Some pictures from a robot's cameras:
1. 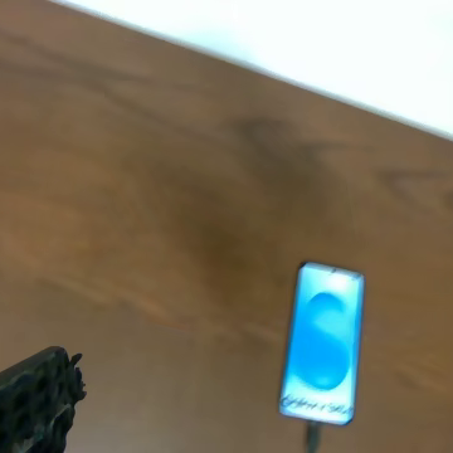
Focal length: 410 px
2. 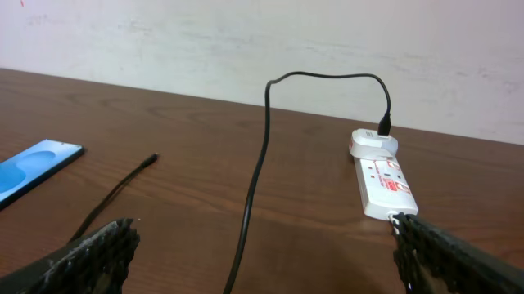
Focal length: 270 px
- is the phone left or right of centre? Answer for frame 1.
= right
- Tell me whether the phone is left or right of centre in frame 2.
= left
